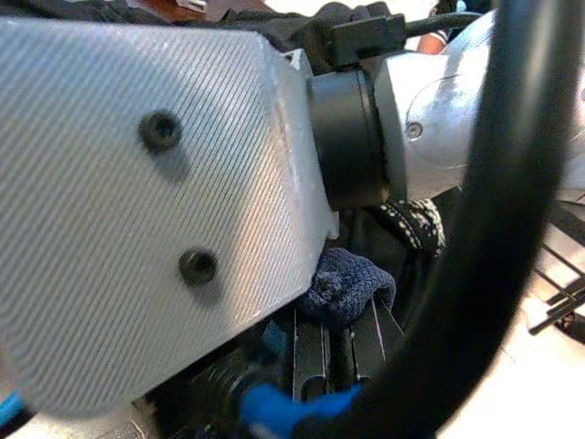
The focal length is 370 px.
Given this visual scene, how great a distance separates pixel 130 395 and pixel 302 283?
35 mm

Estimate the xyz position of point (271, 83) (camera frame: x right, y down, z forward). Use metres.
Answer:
(-0.004, -0.024, 0.065)

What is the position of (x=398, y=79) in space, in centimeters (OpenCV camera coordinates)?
(2.6, -3.4, 9.1)

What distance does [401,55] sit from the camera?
96 mm

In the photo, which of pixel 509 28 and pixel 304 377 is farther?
pixel 304 377

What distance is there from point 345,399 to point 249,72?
0.06 metres

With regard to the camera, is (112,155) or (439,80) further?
(439,80)

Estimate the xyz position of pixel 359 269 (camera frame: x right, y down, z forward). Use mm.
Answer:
(15, 12, 85)

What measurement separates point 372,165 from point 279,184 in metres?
0.04

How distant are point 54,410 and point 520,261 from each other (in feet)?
0.20

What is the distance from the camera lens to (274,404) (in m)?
0.06

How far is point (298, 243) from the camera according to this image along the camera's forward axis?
72 mm

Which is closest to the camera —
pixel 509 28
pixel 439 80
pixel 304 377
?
pixel 509 28

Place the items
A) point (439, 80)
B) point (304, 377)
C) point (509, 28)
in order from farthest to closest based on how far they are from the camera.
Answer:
point (439, 80), point (304, 377), point (509, 28)

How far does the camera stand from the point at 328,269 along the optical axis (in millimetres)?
83

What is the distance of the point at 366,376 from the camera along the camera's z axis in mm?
64

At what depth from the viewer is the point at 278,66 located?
71 mm

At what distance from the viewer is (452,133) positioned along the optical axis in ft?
0.29

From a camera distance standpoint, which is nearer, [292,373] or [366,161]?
[292,373]

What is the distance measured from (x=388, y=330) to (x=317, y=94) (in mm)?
61

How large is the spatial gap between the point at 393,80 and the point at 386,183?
0.03 meters

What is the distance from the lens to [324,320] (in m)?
0.07

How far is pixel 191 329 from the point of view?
0.198 feet
